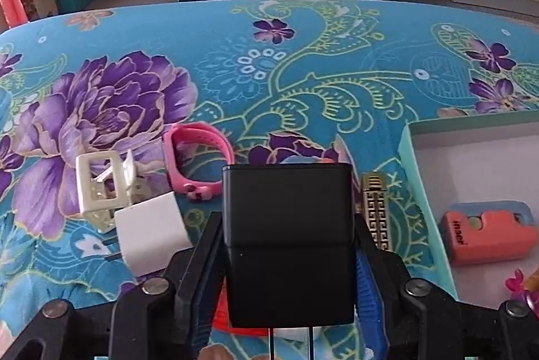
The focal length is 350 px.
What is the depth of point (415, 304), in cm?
7.2
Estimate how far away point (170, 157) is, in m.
0.231
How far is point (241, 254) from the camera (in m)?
0.097
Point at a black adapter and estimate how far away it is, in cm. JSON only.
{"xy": [287, 217], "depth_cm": 10.0}
